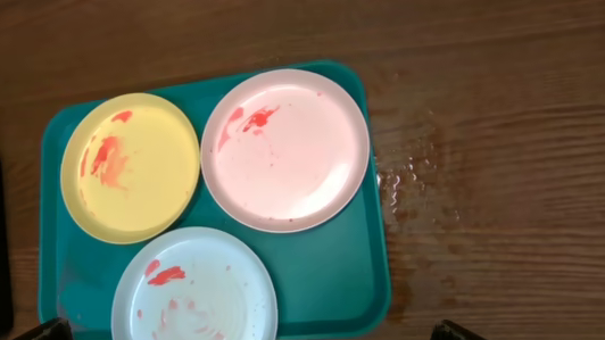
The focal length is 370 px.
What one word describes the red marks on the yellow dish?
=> Smears
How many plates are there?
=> Three plates
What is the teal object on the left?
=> A tray
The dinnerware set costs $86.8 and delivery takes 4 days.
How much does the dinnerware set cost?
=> The dinnerware set costs $86.8.
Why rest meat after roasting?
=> Resting helps the meat keep its juices when it is cut.
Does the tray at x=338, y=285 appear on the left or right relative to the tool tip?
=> right
